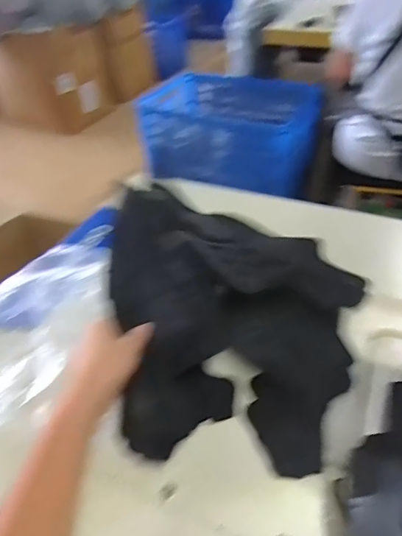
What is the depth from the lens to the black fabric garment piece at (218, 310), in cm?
45.4
